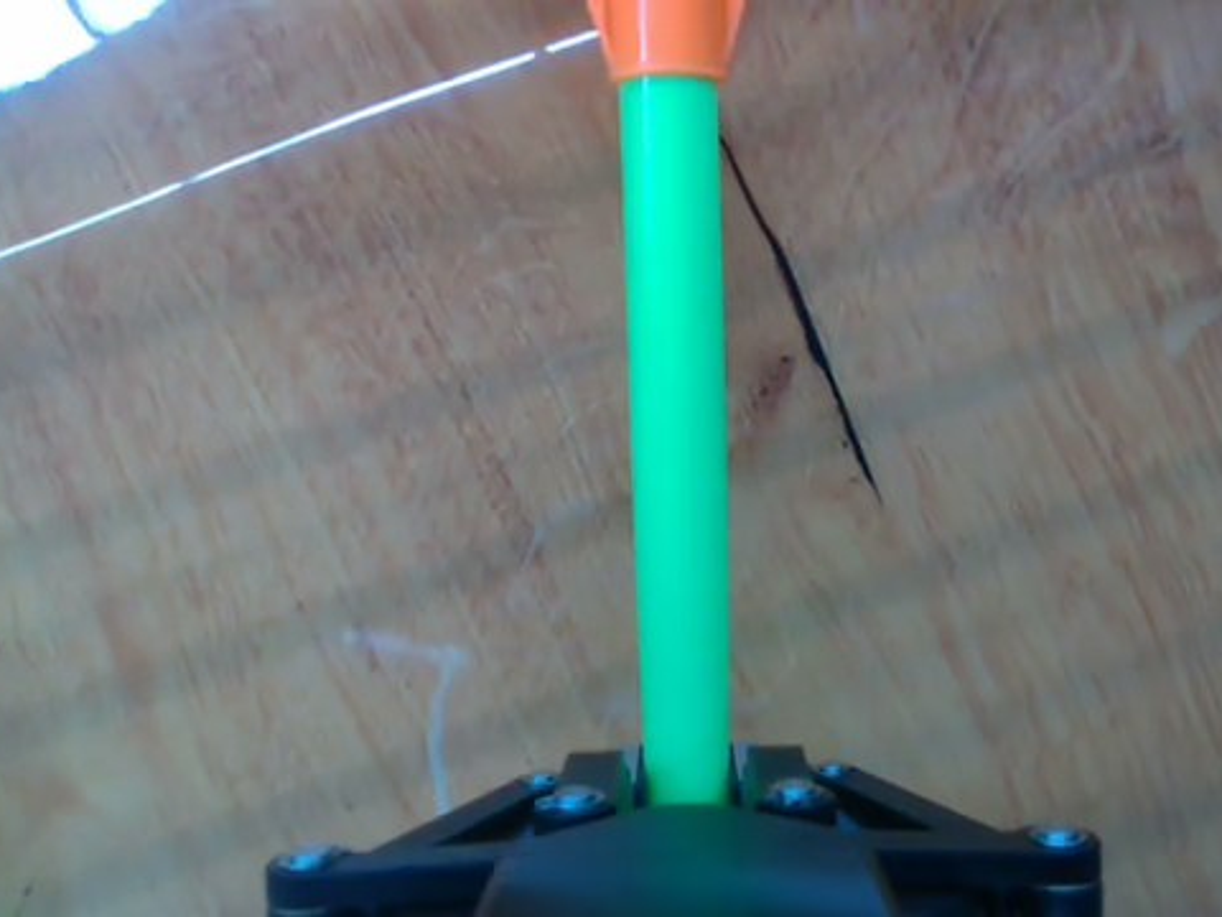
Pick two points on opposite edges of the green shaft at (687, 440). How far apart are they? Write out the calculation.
Physical size ≈ 1.2 cm
Opposite edges: (633, 442), (724, 439)
Apparent size = sqrt((724 - 633)^2 + (442 - 439)^2) = 91 px
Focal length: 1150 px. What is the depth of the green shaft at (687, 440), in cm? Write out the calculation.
Depth = focal length * physical size / apparent size = 1150 * 1.2 / 91 = 15.2 cm
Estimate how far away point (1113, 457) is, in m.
0.287
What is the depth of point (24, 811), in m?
0.266
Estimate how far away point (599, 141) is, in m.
0.277
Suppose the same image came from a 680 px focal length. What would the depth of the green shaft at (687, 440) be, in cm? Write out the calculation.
Depth = focal length * physical size / apparent size = 680 * 1.2 / 91 = 9.0 cm
